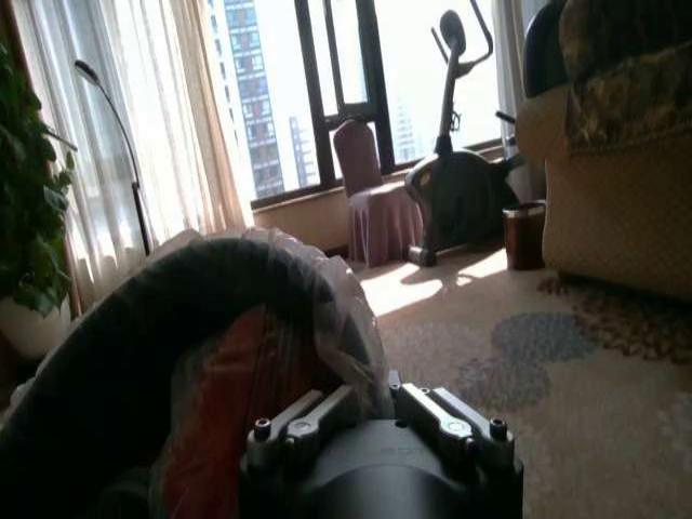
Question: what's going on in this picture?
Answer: a robot gripper is in the foreground of a sunlit room, next to a dark rounded object with clear plastic around its rim, with furniture and large windows behind it.

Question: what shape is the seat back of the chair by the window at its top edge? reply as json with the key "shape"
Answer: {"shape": "rounded"}

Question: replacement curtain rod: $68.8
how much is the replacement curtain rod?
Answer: $68.8

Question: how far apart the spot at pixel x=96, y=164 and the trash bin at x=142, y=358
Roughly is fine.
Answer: 3.0 meters

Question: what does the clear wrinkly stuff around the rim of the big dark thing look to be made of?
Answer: thin plastic

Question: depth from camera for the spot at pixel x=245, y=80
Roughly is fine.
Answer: 3.0 meters

